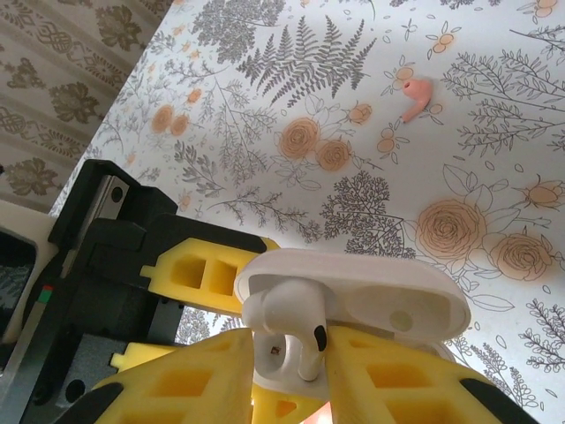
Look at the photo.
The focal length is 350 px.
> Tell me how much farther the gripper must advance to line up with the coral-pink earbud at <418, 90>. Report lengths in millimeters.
183 millimeters
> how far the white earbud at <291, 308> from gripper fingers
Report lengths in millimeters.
14 millimeters
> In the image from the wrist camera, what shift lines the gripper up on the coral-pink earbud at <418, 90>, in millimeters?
right 94 millimeters, up 47 millimeters
